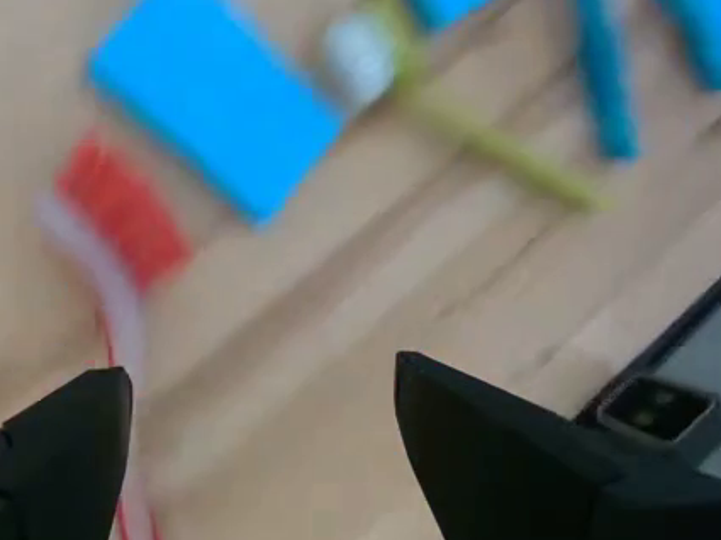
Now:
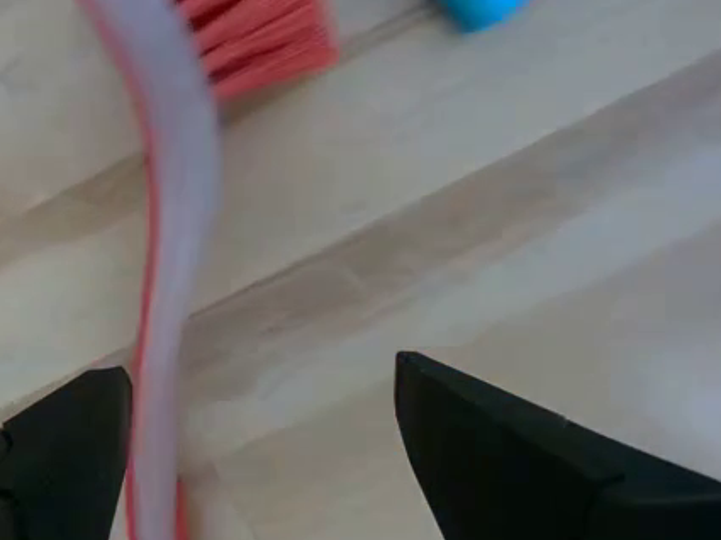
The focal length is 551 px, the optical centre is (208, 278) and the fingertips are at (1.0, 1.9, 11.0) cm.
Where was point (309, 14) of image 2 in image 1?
[166, 236]
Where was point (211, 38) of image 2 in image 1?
[118, 244]
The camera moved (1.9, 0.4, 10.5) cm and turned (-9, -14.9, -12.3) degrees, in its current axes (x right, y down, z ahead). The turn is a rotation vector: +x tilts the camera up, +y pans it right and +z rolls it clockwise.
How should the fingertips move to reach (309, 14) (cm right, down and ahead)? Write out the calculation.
In image 1: (166, 236)
Lens distortion: small
With the camera's turn undone = (166, 236) rotated by (9, 14.9, 12.3) degrees = (331, 153)
Parallax in y = 153 - 14 = 139 px
Pixels from centre = 153 - 278 = -125 px
Depth = (focal length × move down - pixels from centre × move ahead) / parallax = (551 × 0.4 - (-125) × 10.5) / 139 = (220.4 - (-1312.5)) / 139 = 1532.9 / 139 = 11.0 cm
Right of the camera = (x - centre x) × depth / focal length = (309 - 208) × 11.0 / 551 = 2.0 cm
Down from the camera = (y - centre y) × depth / focal length = (14 - 278) × 11.0 / 551 = -5.3 cm
From the fingertips = (right, down, depth) - fingertips = (2.0, -5.3, 11.0) - (1.0, 1.9, 11.0) = (1.0, -7.2, 0.0) cm
Between the fingers? no
